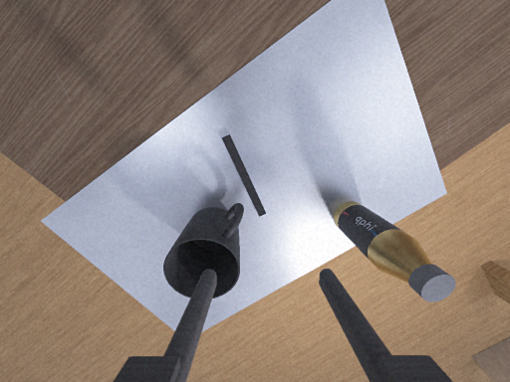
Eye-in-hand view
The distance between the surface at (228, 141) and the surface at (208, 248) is 16.7 cm.
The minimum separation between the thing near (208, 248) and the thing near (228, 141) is 2.2 cm.
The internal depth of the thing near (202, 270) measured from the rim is 8.5 cm.
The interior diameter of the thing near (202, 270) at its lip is 7.9 cm.
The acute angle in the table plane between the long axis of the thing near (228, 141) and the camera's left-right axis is 66°.
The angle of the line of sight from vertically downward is 19°.
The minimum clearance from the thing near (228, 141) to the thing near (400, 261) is 10.8 cm.
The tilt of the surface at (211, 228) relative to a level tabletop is 88°.
